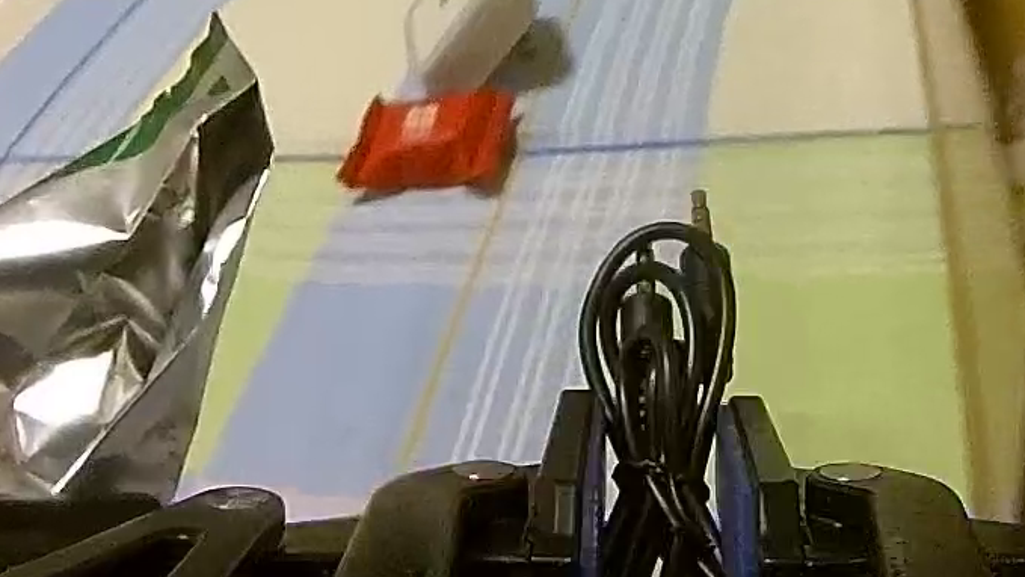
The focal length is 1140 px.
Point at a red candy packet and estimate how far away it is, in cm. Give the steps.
Location: (455, 139)
Edges: (353, 148), (512, 134)
Size in the image = √((512 − 353)² + (148 − 134)²) = 160 px
Real size ≈ 6.6 cm
Distance from the camera = focal length × real size / size in the image = 1140 × 6.6 / 160 = 47.0 cm
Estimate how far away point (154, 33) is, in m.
0.589
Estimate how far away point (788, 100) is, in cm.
45.2
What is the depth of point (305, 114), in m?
0.500
